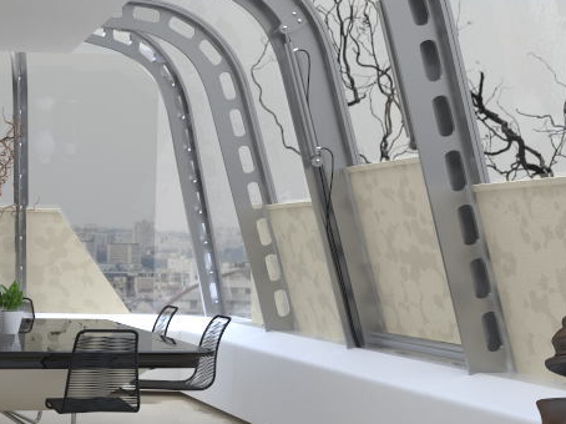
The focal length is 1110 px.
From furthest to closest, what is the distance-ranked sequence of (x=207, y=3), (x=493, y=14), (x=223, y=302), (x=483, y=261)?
1. (x=223, y=302)
2. (x=207, y=3)
3. (x=483, y=261)
4. (x=493, y=14)

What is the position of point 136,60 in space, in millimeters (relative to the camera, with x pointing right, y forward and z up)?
(-1268, 9571, 1305)

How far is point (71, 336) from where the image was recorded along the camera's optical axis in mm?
7260

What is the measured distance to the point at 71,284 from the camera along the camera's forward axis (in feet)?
34.4

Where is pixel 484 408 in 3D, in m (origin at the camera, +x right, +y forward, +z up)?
(0.97, 5.35, -0.95)

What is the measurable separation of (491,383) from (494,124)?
1.32 m

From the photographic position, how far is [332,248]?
7.34 meters

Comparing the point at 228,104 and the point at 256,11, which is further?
the point at 228,104

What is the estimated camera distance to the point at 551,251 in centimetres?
544

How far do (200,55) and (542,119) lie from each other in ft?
12.7

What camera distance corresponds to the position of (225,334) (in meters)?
9.22

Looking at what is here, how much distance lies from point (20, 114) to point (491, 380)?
18.8 ft

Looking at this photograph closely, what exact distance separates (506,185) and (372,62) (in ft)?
4.91

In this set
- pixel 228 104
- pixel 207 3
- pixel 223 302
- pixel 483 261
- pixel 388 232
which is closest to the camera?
pixel 483 261

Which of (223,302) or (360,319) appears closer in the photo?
(360,319)

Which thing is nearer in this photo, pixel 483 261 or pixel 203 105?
pixel 483 261

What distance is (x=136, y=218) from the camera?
10.5 meters

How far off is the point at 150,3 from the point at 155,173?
7.42 ft

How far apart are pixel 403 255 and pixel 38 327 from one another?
2.83 metres

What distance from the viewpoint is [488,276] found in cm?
601

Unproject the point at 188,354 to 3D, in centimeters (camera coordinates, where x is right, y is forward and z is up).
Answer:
(-55, 640, -83)

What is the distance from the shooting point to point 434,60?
601cm

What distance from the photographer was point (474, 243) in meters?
5.99
